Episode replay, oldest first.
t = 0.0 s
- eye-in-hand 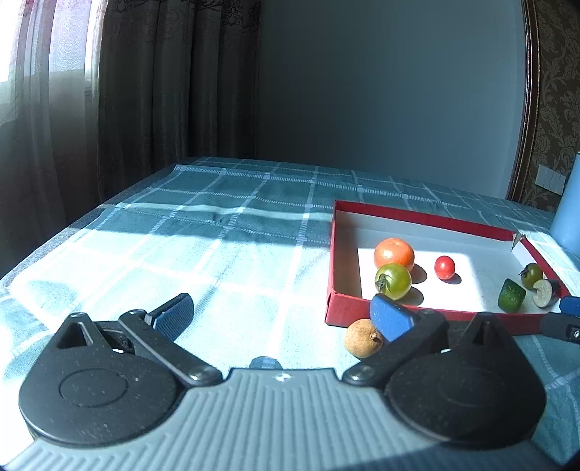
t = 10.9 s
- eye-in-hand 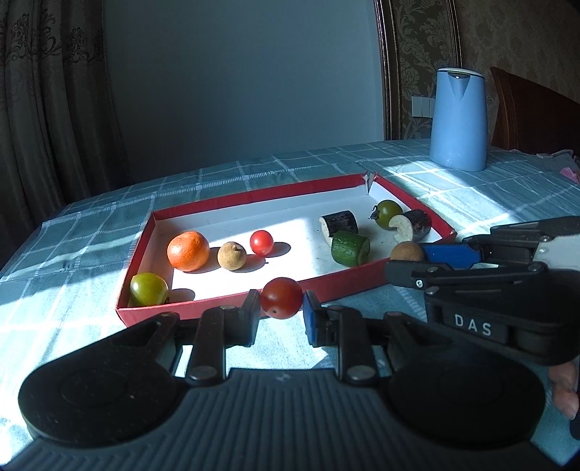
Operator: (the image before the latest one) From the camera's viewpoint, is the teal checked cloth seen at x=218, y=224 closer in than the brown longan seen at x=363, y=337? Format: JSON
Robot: {"value": false}
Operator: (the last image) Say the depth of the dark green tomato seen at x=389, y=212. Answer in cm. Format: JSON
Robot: {"value_cm": 28.7}
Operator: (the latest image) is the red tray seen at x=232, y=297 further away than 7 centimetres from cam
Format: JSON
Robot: {"value": true}
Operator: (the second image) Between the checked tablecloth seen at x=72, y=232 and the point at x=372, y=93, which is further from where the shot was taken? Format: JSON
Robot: {"value": "point at x=372, y=93"}
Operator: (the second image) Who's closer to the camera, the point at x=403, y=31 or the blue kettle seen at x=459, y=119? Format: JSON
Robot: {"value": "blue kettle seen at x=459, y=119"}
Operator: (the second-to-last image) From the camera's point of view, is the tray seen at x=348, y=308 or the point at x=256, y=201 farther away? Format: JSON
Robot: {"value": "point at x=256, y=201"}
